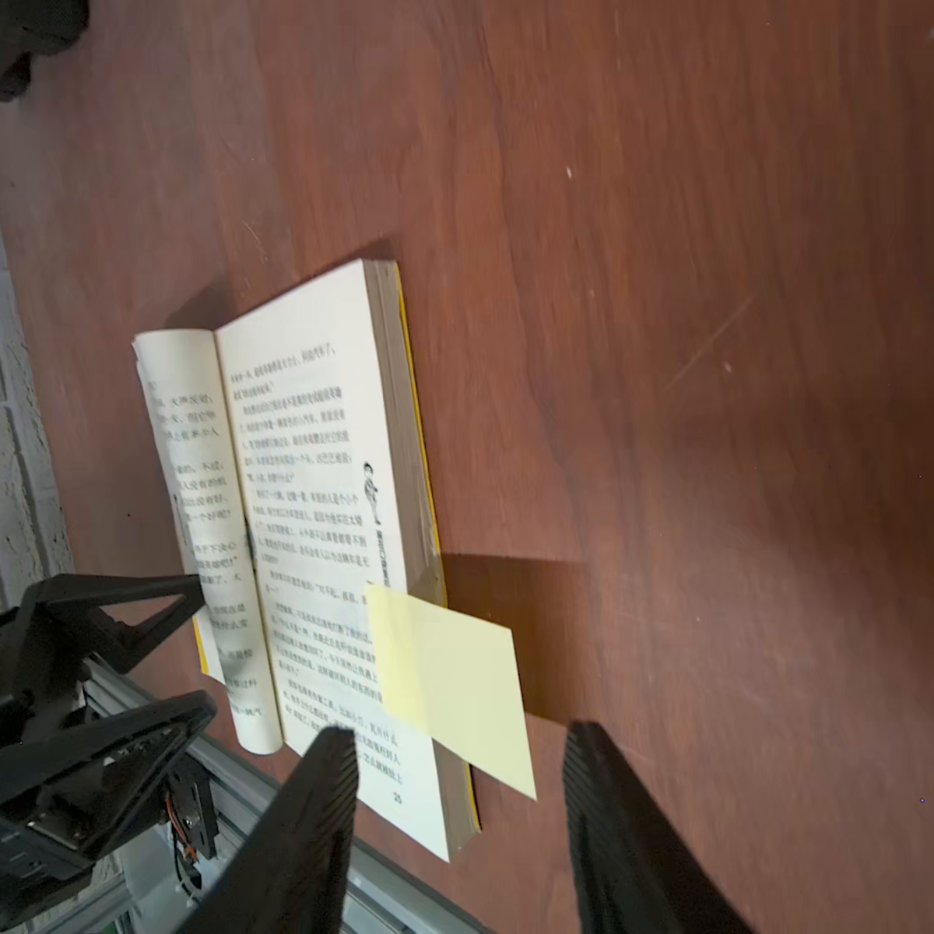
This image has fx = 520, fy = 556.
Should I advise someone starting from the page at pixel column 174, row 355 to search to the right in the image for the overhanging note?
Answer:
yes
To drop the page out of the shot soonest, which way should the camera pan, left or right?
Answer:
right
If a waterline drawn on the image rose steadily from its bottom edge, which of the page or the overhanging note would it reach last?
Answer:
the page
